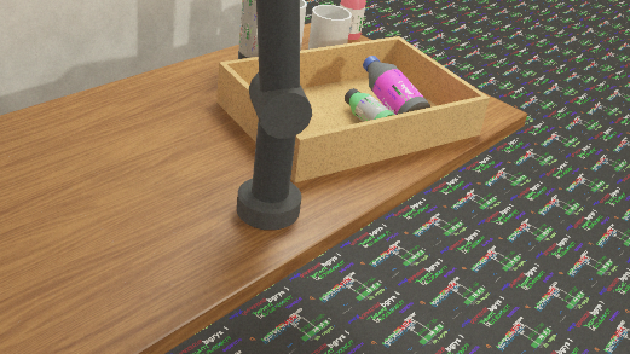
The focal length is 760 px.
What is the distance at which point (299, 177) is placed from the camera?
3.697 ft

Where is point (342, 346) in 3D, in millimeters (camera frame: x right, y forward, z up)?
(68, 1844, -405)

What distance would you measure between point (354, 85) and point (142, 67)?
1.450 ft

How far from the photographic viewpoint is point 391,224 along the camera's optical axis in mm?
2267

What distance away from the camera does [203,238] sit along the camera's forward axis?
1001 mm

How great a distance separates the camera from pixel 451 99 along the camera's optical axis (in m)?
1.34

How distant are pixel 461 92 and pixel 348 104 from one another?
201mm

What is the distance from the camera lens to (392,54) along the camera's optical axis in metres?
1.45

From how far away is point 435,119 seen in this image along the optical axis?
48.29 inches

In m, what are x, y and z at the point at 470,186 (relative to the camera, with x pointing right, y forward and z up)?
(0.518, 2.487, -0.032)

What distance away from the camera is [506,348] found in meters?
1.89

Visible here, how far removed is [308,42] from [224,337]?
745 mm

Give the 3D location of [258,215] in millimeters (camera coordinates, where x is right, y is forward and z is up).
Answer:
(-74, 1013, -50)

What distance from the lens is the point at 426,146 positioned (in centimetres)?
125.2

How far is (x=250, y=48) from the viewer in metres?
1.36
